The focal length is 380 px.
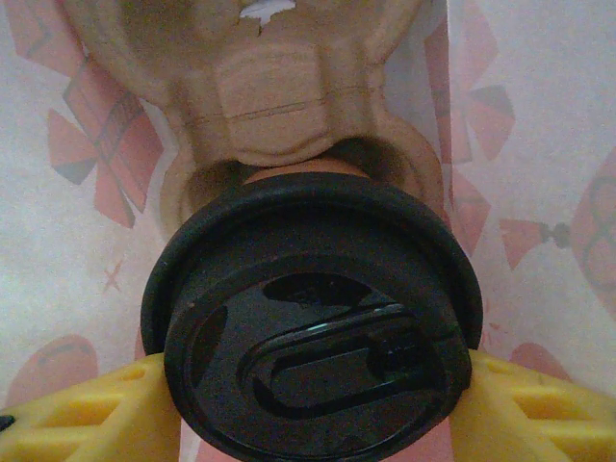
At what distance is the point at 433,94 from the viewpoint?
0.519 ft

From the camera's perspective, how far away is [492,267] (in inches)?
4.46

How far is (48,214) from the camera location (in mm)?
94

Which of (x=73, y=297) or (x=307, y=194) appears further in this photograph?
(x=73, y=297)

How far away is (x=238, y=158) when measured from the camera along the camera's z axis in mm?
134

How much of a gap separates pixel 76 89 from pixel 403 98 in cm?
12.1

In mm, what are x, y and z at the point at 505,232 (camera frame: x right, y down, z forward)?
(53, 0, 102)

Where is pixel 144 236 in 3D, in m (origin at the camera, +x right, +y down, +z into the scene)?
(-0.059, 0.002, 0.134)

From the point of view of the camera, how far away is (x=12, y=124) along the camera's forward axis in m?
0.086

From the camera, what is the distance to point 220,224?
3.14 inches

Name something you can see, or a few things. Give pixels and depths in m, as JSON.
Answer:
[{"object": "takeout coffee", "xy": [313, 327], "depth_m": 0.077}]

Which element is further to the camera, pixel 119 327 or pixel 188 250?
pixel 119 327

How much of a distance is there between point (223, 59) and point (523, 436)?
0.125 m

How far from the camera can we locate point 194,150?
132 mm

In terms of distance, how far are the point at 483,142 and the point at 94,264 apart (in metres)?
0.116

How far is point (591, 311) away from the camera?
0.074 metres

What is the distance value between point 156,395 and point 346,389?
0.041 meters
